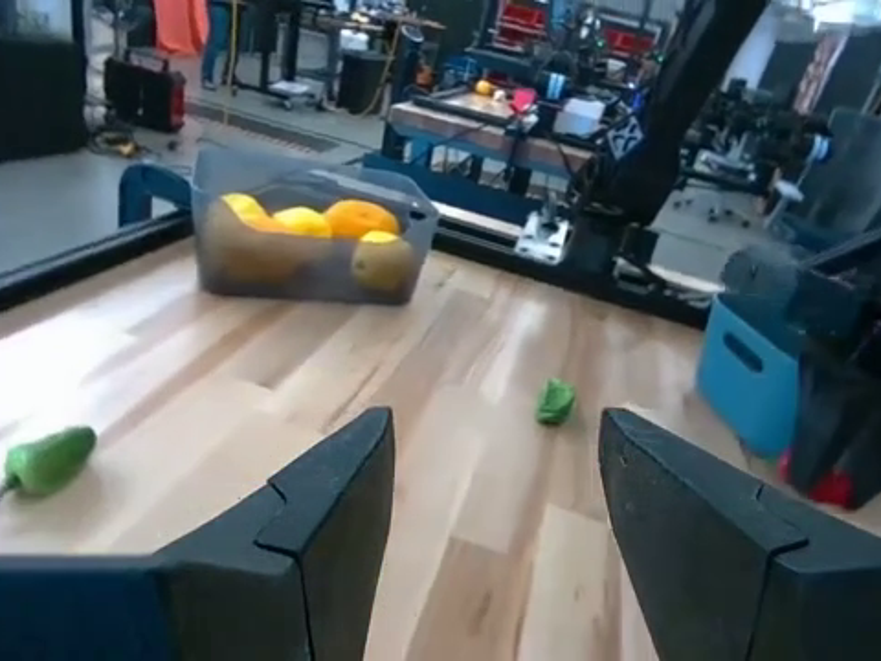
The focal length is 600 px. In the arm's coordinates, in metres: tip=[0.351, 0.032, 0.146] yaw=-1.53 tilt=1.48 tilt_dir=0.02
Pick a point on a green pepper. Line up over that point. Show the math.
Green pepper: at (44, 461)
Going straight down, the gripper lands: below the picture
Error right in the picture ≈ -0.166 m
Error up in the picture ≈ 0.121 m
Picture right, in the arm's axes = (cos(yaw), sin(yaw)) = (cos(-1.53), sin(-1.53)) = (0.041, -0.999)
Picture up, in the arm's axes = (-sin(yaw), cos(yaw)) = (0.999, 0.041)
Move = error right × picture right + error up × picture up = -0.166 × (0.041, -0.999) + 0.121 × (0.999, 0.041) = (0.114, 0.171) m
Target = tip + move = (0.351, 0.032) + (0.114, 0.171) = (0.465, 0.203) m
Length of the move = √(0.114² + 0.171²) = 0.206 m
Already lined up (within 0.02 m)? 0.206 ≥ 0.02, so no
